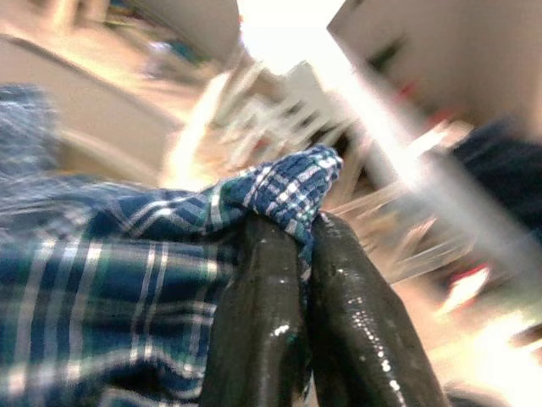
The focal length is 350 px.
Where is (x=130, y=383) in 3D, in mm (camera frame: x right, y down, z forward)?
(-35, 44, 84)

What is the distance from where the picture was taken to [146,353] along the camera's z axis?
0.279ft

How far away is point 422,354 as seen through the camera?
0.06 m

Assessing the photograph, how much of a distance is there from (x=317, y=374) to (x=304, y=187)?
0.133 ft

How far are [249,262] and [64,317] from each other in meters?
0.05

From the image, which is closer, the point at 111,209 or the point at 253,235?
the point at 253,235

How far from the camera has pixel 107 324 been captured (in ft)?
0.28

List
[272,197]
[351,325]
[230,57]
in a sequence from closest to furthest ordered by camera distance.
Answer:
[351,325], [272,197], [230,57]

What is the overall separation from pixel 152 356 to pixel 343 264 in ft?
0.18

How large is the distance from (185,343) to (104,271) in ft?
0.09

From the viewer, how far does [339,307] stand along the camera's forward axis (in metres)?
0.06

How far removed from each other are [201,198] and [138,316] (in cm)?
3.5

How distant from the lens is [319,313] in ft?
0.21

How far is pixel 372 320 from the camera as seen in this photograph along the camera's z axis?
0.188 feet

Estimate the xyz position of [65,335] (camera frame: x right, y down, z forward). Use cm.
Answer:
(-5.1, 3.2, 8.3)

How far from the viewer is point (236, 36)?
2.276 feet

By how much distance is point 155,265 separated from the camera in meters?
0.09

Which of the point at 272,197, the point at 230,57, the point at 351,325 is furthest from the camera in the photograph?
the point at 230,57

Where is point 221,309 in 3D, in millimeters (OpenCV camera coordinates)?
(-10, 20, 65)

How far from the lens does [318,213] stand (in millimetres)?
84

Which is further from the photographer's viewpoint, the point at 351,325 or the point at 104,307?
the point at 104,307

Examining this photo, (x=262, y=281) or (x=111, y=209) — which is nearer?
(x=262, y=281)
